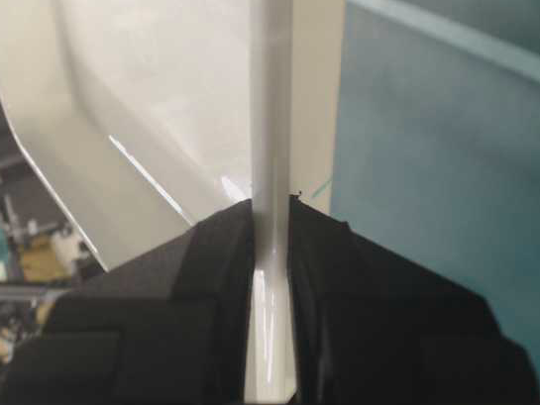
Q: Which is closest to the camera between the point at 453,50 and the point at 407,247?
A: the point at 453,50
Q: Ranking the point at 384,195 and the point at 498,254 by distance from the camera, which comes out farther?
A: the point at 384,195
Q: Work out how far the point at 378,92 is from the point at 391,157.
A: 49 millimeters
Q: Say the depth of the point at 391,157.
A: 472 millimeters
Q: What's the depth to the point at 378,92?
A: 461 millimeters
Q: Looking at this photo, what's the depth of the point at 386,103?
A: 456 millimeters
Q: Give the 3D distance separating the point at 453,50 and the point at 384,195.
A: 137 millimeters
